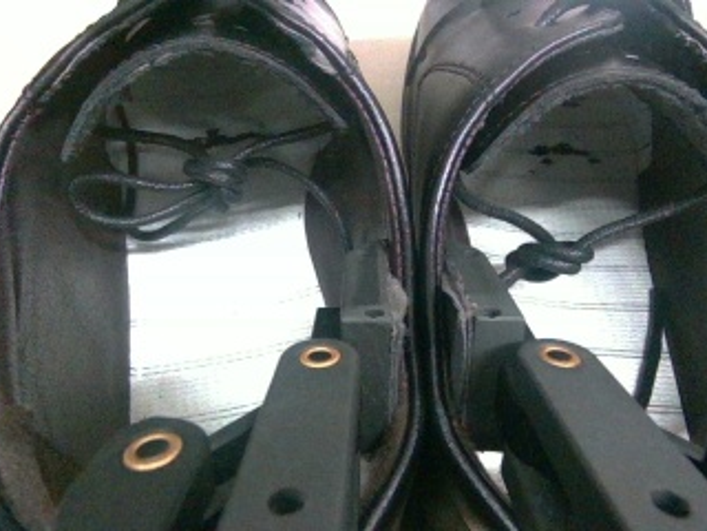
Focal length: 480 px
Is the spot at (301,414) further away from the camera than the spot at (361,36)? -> No.
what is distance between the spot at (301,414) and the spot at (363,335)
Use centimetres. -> About 2.2 cm.
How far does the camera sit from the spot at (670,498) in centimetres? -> About 4.9 cm.
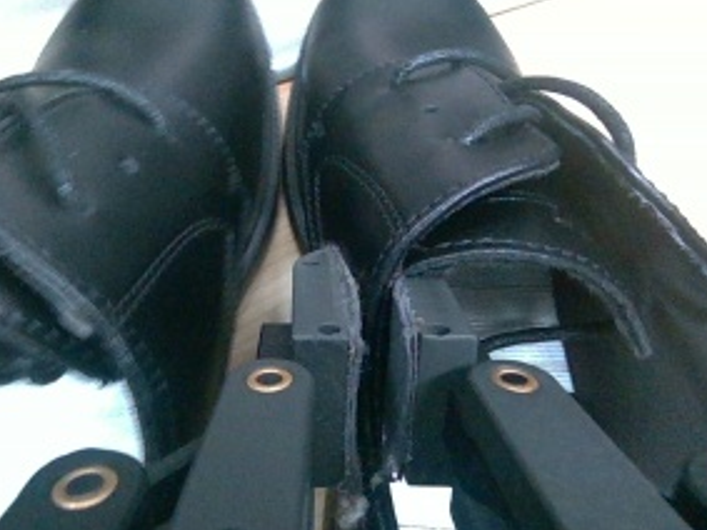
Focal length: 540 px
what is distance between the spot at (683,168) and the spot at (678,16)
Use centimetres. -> About 9.8 cm.
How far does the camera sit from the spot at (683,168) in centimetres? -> About 23.8 cm.
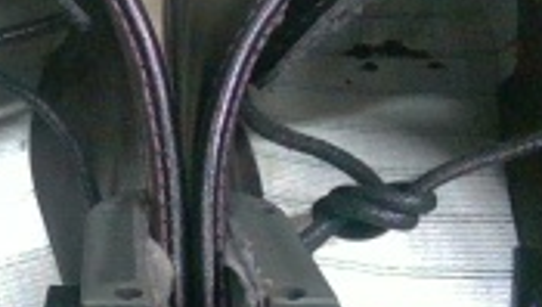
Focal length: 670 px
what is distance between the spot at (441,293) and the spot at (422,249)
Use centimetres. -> About 1.4 cm.
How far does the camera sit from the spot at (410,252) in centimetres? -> About 21.8 cm.
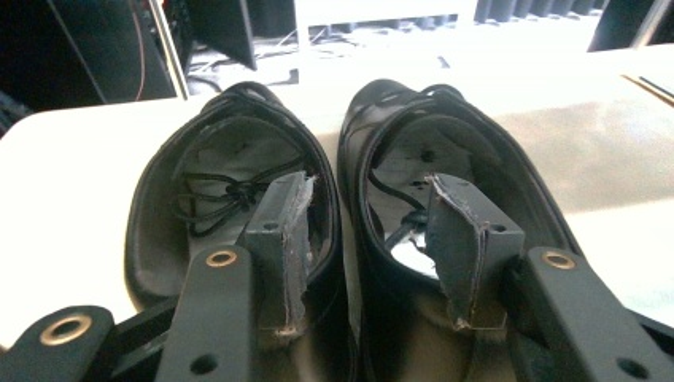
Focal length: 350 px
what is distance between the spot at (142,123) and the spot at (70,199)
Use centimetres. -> About 10.8 cm.
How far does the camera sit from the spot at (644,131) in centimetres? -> About 31.4 cm.
